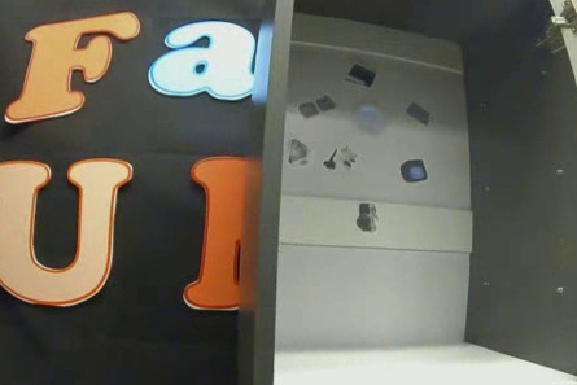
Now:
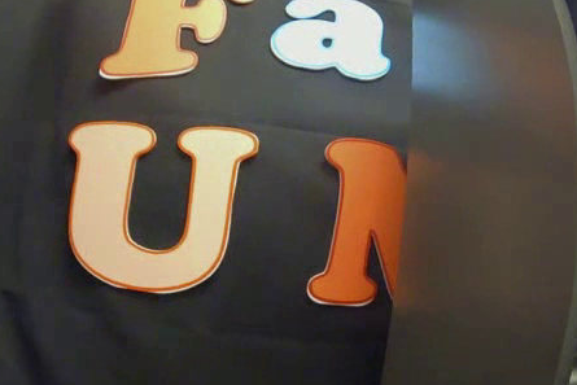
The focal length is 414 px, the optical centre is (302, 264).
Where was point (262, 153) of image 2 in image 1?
[137, 179]
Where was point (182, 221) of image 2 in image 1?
[75, 242]
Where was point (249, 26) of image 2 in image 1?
[131, 61]
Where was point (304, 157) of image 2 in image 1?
[174, 178]
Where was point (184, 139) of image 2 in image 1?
[72, 172]
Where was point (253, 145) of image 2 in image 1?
[128, 173]
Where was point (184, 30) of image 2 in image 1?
[75, 72]
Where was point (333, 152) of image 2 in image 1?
[199, 171]
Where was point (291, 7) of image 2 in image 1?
[169, 38]
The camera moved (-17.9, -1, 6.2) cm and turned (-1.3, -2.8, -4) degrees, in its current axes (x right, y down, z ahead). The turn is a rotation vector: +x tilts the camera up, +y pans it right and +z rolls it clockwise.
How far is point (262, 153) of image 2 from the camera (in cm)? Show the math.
In image 1: (137, 179)
Lens distortion: too large to triangulate
Estimated depth ≈ 61.1 cm
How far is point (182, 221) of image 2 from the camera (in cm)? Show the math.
In image 1: (75, 242)
Lens distortion: too large to triangulate
Estimated depth ≈ 61.4 cm
